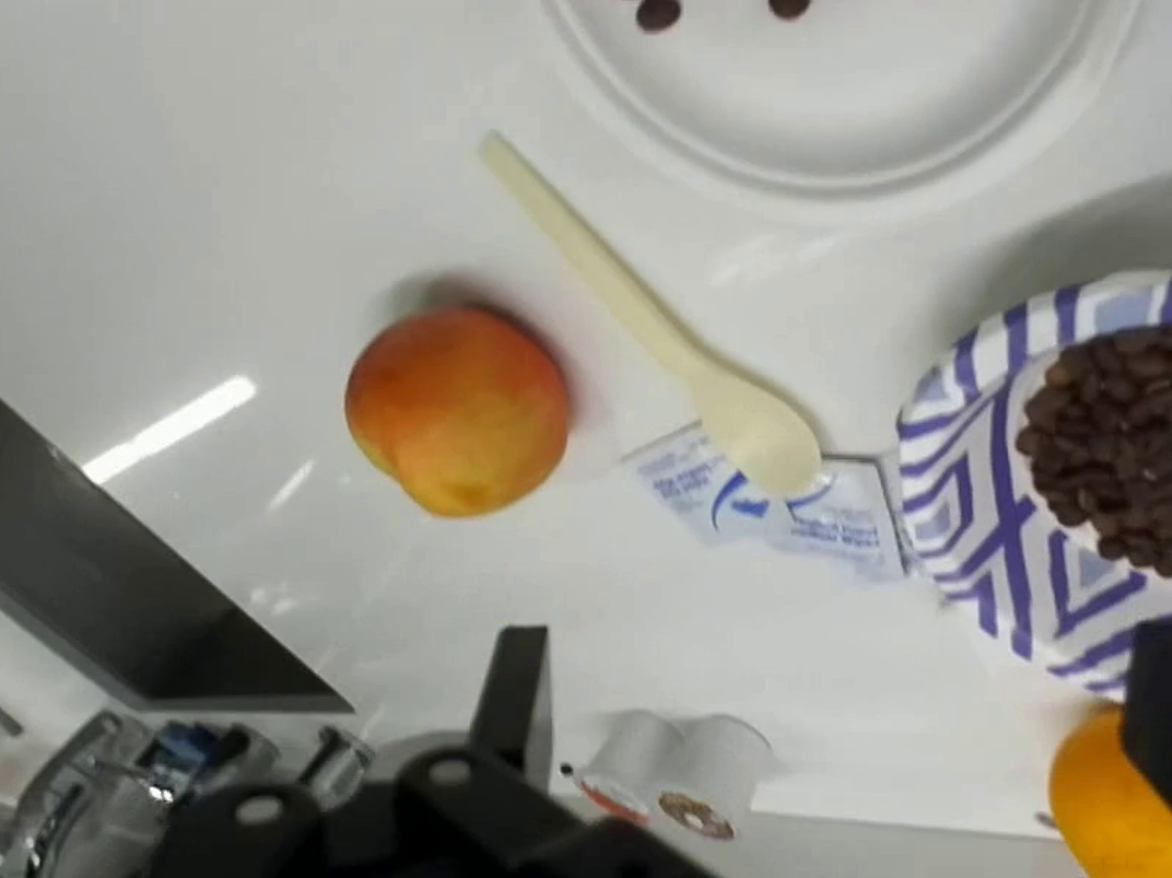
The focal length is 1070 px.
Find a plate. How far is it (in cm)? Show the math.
Pixel: (858, 111)
Edges: (596, 110), (1083, 110)
Apparent span = 1083 - 596 = 487 px
Actual span ≈ 12.1 cm
Depth = focal length · actual span / apparent span = 1070 · 12.1 / 487 = 26.6 cm
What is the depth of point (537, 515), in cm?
46.7
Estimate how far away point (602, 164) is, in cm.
30.5
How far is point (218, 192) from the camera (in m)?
0.399
